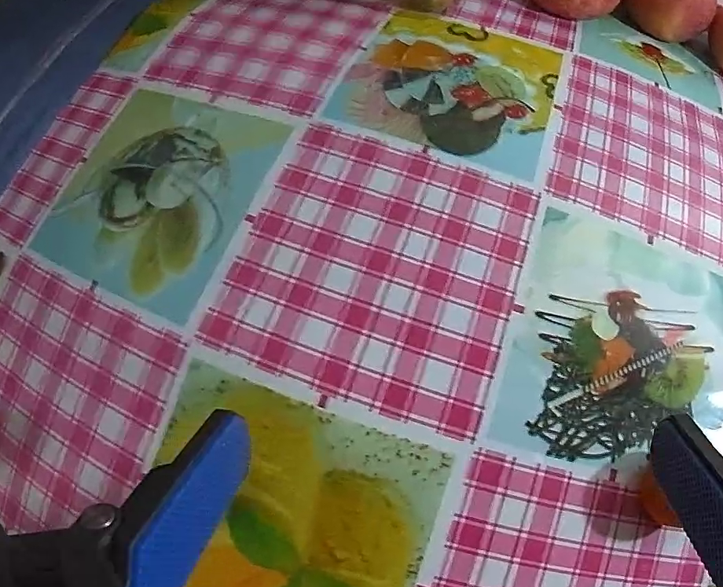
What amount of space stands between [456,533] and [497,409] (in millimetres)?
53

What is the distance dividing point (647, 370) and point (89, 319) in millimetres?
258

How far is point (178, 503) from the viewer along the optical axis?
8.1cm

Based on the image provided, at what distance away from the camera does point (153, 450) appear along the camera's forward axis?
181mm

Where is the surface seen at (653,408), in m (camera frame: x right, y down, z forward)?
(0.127, 0.053, 0.182)

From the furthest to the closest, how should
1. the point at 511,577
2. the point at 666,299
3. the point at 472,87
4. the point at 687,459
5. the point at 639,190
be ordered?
the point at 472,87
the point at 639,190
the point at 666,299
the point at 511,577
the point at 687,459

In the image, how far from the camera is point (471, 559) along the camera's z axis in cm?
16.3

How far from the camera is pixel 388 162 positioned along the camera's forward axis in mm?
229

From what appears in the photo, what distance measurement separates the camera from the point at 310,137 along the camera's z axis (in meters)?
0.236

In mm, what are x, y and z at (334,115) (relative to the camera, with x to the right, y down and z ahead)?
(-16, -92, 240)

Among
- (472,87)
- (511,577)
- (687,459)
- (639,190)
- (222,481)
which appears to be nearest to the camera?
(687,459)

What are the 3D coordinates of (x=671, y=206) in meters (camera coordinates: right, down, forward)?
(0.165, -0.047, 0.218)

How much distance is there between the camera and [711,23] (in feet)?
0.835

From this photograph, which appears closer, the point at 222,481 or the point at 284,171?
the point at 222,481

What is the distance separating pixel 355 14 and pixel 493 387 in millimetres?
243

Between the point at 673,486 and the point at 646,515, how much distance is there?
0.107m

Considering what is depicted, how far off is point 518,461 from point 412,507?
46 mm

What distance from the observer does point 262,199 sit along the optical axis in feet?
0.733

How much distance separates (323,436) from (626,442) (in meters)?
0.127

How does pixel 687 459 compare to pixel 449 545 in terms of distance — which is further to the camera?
pixel 449 545

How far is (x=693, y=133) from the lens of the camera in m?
0.238

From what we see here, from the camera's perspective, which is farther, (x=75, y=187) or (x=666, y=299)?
(x=75, y=187)

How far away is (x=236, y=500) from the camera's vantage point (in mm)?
174
